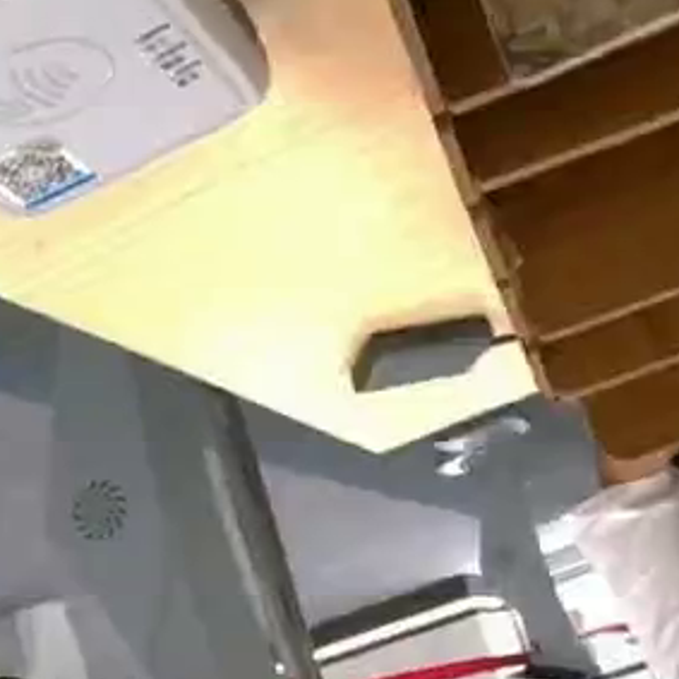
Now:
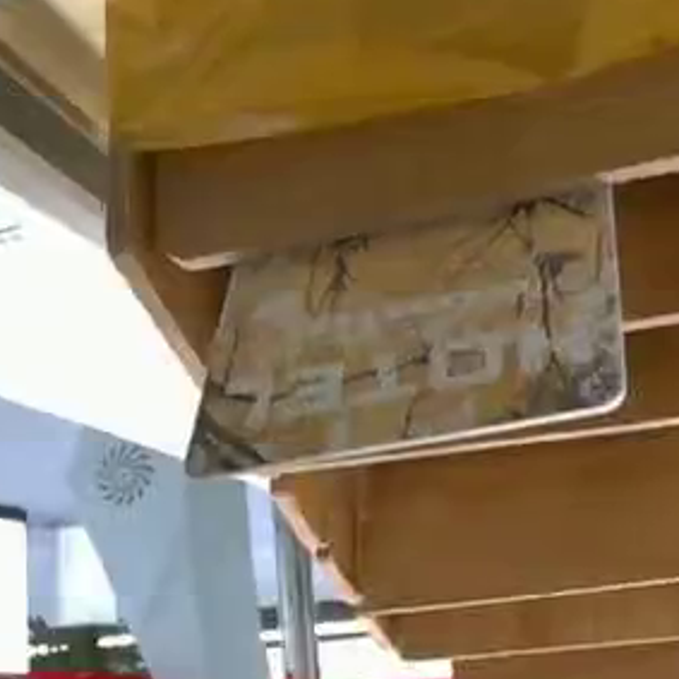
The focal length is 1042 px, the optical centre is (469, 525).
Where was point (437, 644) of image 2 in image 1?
[582, 370]
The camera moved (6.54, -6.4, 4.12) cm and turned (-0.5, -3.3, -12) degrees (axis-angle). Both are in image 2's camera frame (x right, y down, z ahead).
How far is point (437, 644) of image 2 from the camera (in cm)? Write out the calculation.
Same point in image 1: (582, 370)
Lens distortion: small
Without the rotation = (582, 370) rotated by (0.5, 3.3, 12) degrees = (674, 393)
Shift in y = 393 - 644 = -251 px
Pixels from centre = 393 - 525 = -132 px
Depth = (focal length × move down - pixels from centre × move ahead) / shift = (1042 × (-6.4) - (-132) × 4.12) / (-251) = (-6668.8 - (-543.84)) / (-251) = -6124.96 / (-251) = 24.4 cm
